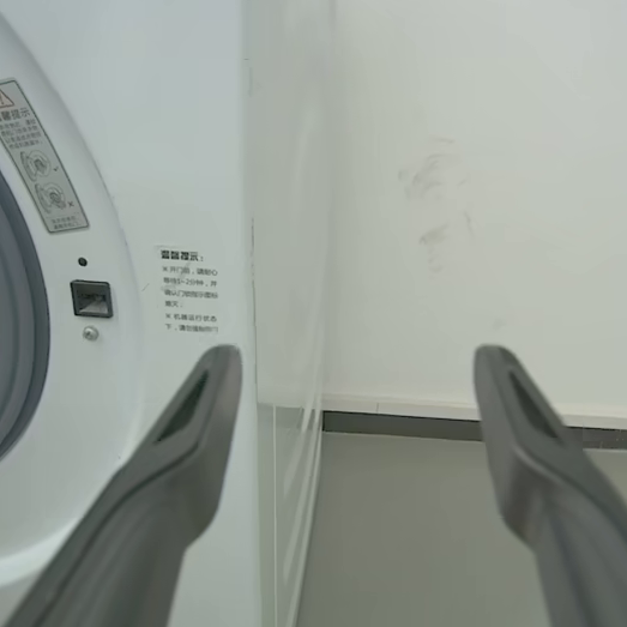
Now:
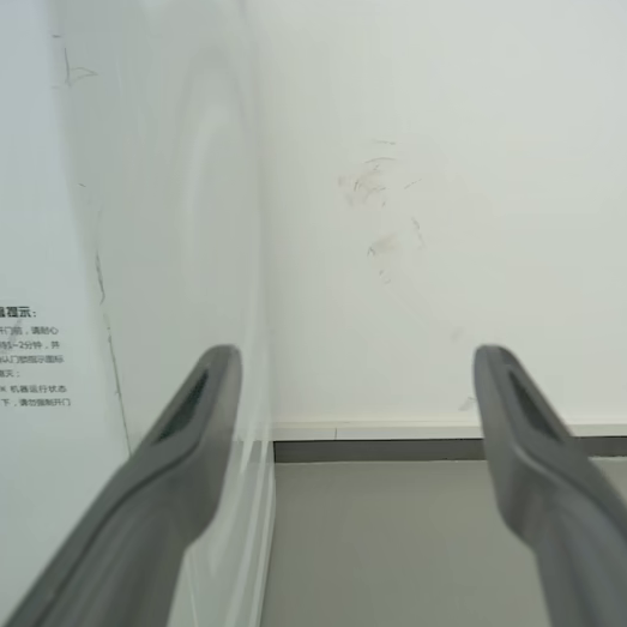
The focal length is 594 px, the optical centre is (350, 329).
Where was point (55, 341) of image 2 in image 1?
[214, 280]
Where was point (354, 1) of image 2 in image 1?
[428, 7]
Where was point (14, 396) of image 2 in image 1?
[176, 322]
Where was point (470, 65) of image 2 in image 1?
[532, 71]
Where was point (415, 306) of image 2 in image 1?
[462, 293]
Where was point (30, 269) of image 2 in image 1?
[203, 223]
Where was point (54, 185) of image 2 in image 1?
[231, 160]
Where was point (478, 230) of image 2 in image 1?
[527, 226]
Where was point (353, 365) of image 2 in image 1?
[399, 345]
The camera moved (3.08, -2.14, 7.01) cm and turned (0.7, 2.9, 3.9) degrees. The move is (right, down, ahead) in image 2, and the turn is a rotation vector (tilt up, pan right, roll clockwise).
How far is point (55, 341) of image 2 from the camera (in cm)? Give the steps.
Match in image 1: (214, 280)
Lens distortion: small
With the camera's turn undone = (214, 280) rotated by (-0.7, -2.9, -3.9) degrees = (179, 297)
Disparity in x = 179 − 55 = 124 px
Pixels from centre = 179 − 350 = -171 px
Depth = (focal length × move right − pixels from centre × move ahead) ÷ disparity = (594 × 3.08 − (-171) × 7.01) ÷ 124 = (1829.52 − (-1198.71)) ÷ 124 = 3028.23 ÷ 124 = 24.4 cm
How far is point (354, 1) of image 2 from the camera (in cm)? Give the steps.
Match in image 1: (428, 7)
Lens distortion: small
With the camera's turn undone = (428, 7) rotated by (-0.7, -2.9, -3.9) degrees = (376, 14)
Disparity in x = 376 − 354 = 22 px
Pixels from centre = 376 − 350 = 26 px
Depth = (focal length × move right − pixels from centre × move ahead) ÷ disparity = (594 × 3.08 − 26 × 7.01) ÷ 22 = (1829.52 − 182.26) ÷ 22 = 1647.26 ÷ 22 = 74.9 cm
